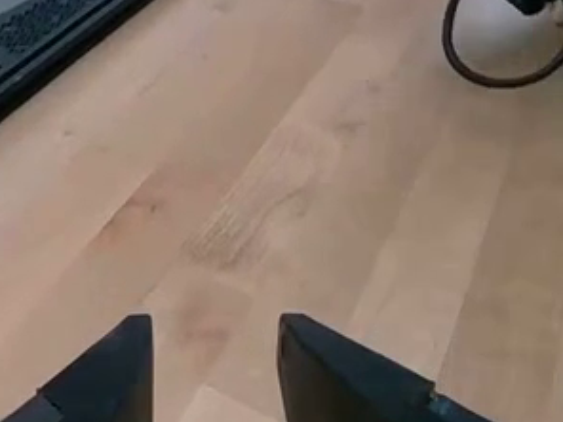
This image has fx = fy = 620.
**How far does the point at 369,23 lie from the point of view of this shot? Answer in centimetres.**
53.2 cm.

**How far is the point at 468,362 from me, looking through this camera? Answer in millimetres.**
314 mm.

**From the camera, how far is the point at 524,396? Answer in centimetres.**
30.5 cm.

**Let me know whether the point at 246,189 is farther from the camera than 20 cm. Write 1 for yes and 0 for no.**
1

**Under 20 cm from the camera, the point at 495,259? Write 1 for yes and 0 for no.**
0

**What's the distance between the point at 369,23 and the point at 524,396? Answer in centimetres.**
33.1 cm.

